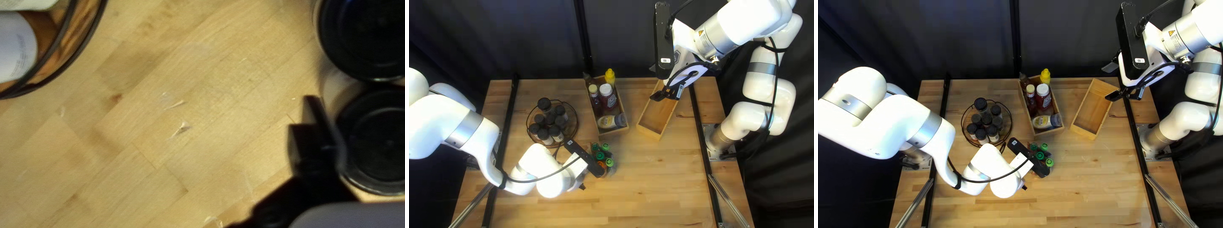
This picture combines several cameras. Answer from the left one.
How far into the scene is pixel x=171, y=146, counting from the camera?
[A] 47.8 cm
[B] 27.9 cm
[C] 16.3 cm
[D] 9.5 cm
B
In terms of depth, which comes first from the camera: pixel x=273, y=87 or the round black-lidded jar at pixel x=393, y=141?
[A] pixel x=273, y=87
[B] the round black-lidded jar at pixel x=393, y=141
B
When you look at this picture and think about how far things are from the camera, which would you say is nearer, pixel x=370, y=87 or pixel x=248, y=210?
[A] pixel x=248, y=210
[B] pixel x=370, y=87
B
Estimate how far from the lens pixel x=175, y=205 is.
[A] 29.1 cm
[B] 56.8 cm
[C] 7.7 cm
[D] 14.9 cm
A
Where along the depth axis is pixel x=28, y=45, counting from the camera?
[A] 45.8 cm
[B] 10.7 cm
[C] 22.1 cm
C
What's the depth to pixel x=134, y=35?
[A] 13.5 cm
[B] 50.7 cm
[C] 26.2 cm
C
